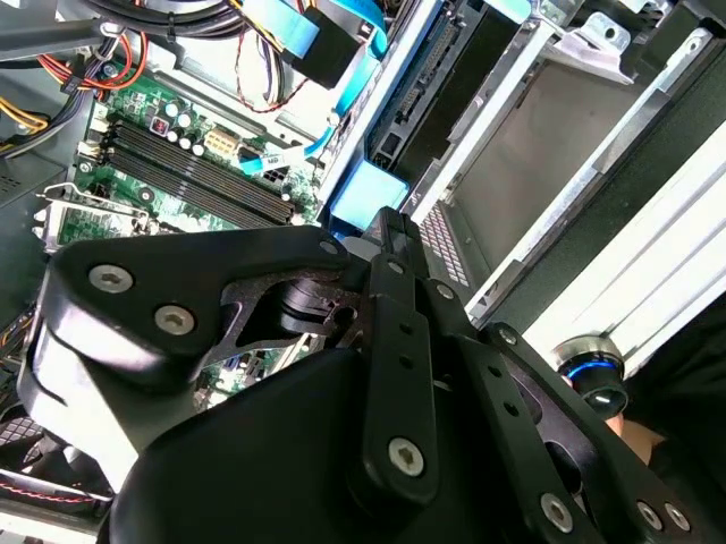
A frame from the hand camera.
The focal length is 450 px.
[request] Please report how much more distance separates the camera from pixel (x=491, y=230) than from pixel (x=442, y=432). (Unit: centimetres)
[reply] 17.3 cm
[request] Need the closer of pixel (x=17, y=87) and pixel (x=673, y=64) to the camera.
[reply] pixel (x=673, y=64)
[request] Farther one, the motherboard at (x=171, y=159) or pixel (x=290, y=485)?
[reply] the motherboard at (x=171, y=159)
[request] Is the separation between pixel (x=78, y=460) and the camera under 45 cm?
[reply] yes
